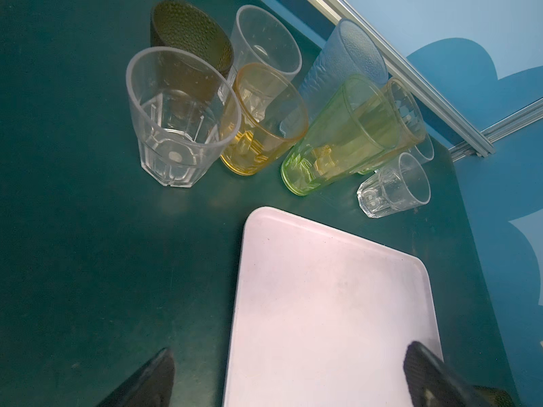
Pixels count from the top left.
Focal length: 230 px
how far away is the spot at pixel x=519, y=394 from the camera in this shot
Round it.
roughly 47 cm

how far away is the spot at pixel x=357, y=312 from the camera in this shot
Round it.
roughly 30 cm

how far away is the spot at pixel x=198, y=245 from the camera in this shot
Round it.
roughly 24 cm

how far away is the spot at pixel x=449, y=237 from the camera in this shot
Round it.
roughly 54 cm

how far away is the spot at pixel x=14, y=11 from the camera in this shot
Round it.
roughly 24 cm

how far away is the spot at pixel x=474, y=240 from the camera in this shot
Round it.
roughly 63 cm

